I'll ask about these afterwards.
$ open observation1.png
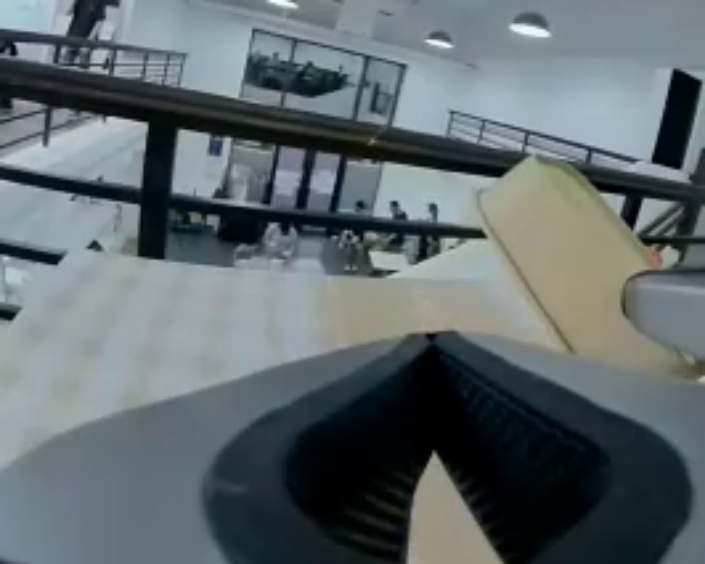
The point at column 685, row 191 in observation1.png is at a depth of 117.6 cm.
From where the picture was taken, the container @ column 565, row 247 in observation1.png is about 19.4 cm away.
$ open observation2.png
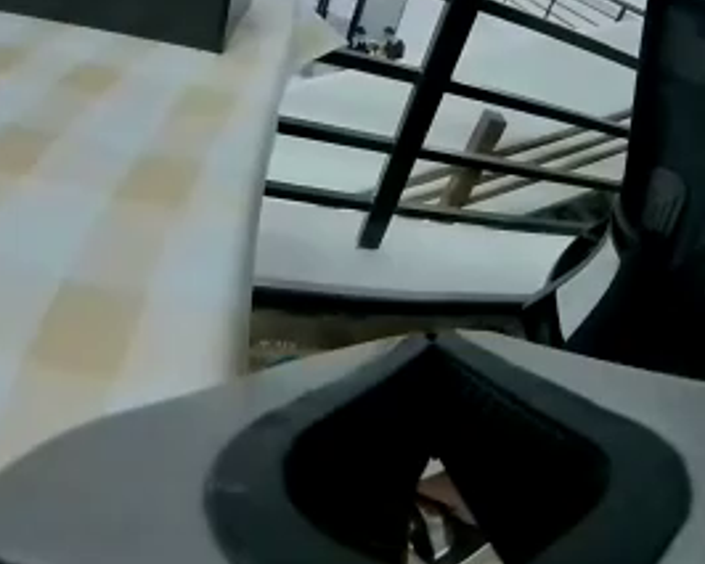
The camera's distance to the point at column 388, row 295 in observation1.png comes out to 73.5 cm.
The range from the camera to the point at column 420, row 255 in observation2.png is 112.8 cm.
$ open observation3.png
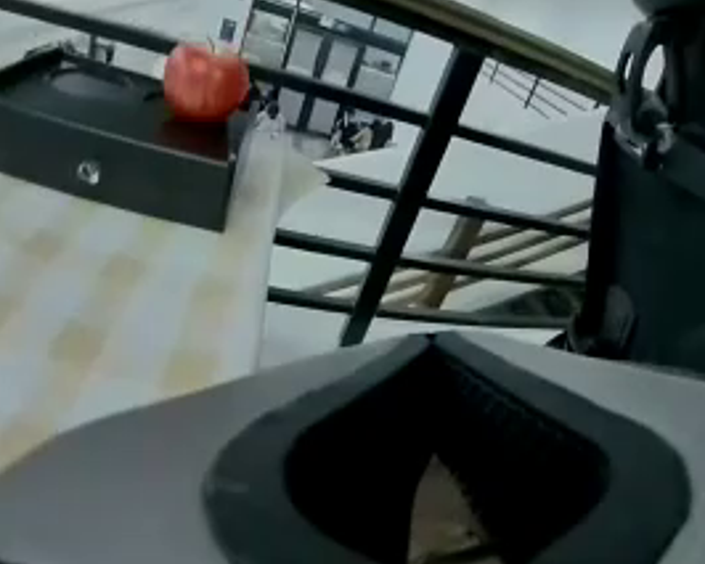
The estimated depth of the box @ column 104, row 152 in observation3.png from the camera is 30.3 cm.
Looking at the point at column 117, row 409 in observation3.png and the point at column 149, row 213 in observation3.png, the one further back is the point at column 149, row 213 in observation3.png.
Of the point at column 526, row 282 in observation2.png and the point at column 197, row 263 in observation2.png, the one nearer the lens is the point at column 197, row 263 in observation2.png.
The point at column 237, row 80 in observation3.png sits 33.3 cm from the camera.
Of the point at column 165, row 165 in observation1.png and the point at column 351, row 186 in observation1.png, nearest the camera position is the point at column 165, row 165 in observation1.png.
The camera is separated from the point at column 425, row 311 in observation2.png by 110.6 cm.
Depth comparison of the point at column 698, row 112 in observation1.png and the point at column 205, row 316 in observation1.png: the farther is the point at column 698, row 112 in observation1.png.
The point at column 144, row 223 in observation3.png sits 34.0 cm from the camera.
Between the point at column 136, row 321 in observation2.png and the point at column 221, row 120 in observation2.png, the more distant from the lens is the point at column 221, row 120 in observation2.png.
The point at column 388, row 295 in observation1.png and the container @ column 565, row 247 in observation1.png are 54.5 cm apart.
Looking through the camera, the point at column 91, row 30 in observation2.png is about 22.4 cm away.
